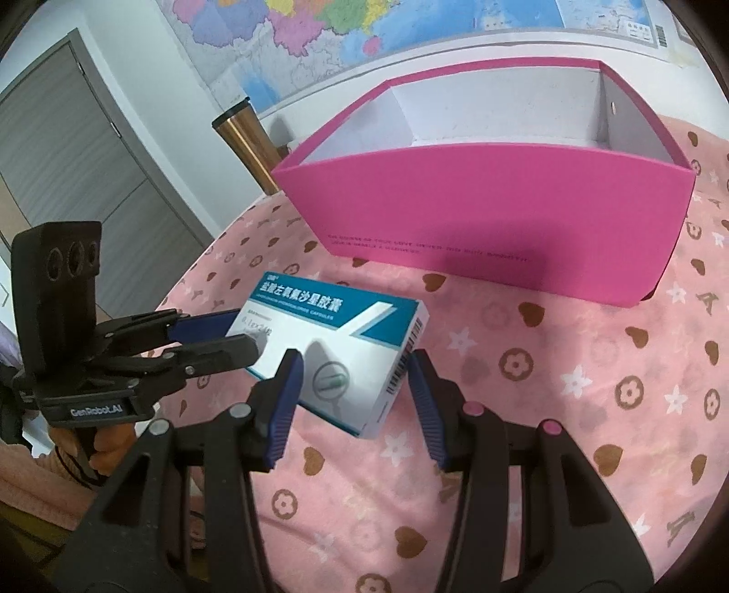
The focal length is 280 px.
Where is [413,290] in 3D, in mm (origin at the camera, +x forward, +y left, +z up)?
(212, -46, -3)

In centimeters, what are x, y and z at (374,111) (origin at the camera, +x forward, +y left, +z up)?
(30.3, -2.6, 21.8)

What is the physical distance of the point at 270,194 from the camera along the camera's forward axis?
1.714 feet

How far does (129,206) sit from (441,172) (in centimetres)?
146.2

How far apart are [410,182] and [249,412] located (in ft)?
0.463

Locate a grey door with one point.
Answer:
[68,159]

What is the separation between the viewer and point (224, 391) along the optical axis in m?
0.222

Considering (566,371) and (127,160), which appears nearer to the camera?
(566,371)

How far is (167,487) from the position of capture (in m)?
0.044

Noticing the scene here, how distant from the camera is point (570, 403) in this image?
10.6 centimetres

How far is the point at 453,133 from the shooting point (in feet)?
1.087

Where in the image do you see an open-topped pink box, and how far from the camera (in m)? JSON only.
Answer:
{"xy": [501, 205], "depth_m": 0.129}

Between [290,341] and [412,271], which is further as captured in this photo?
[412,271]

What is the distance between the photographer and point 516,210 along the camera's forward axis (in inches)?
4.91

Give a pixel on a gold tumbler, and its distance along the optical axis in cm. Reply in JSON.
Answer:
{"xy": [248, 141], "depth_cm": 43.9}

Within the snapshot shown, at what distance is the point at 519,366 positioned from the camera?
0.137 meters

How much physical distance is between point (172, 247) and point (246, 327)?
138.9cm

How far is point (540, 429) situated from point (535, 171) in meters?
0.106

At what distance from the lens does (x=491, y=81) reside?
0.772ft

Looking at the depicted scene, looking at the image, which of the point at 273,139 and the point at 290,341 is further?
the point at 273,139
